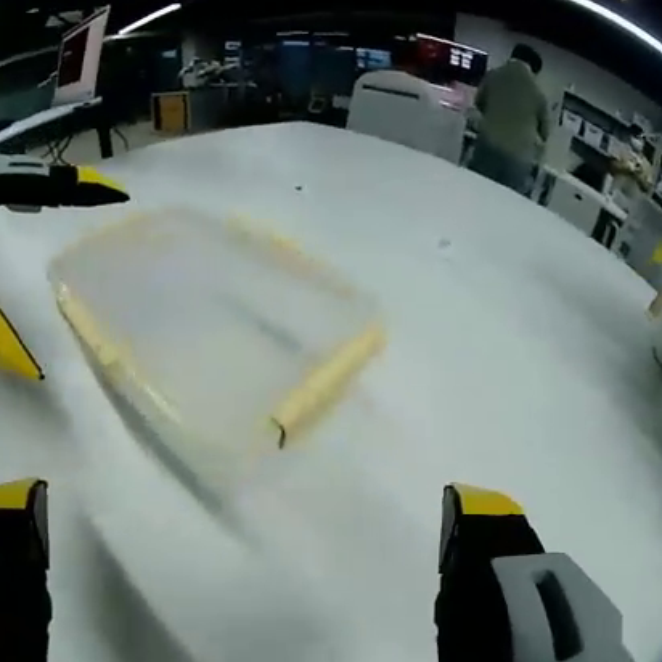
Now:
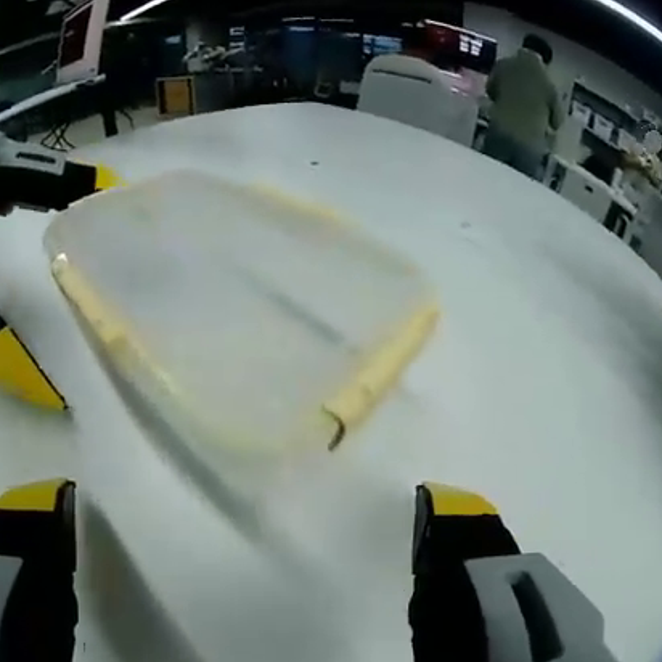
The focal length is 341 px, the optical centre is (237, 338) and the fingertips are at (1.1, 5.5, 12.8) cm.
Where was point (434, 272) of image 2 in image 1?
[399, 292]
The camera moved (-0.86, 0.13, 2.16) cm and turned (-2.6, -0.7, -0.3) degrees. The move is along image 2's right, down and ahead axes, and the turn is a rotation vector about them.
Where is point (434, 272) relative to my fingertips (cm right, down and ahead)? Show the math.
In image 1: (399, 292)
Lens distortion: too large to triangulate
Depth ≈ 23.5 cm
Right of the camera ≈ 15.7 cm
Down from the camera ≈ -5.3 cm
From the fingertips = (right, down, depth) - fingertips = (15.7, -5.3, 23.5) - (1.1, 5.5, 12.8) = (14.6, -10.8, 10.7) cm
If I closed now, would that point be between the fingertips? no
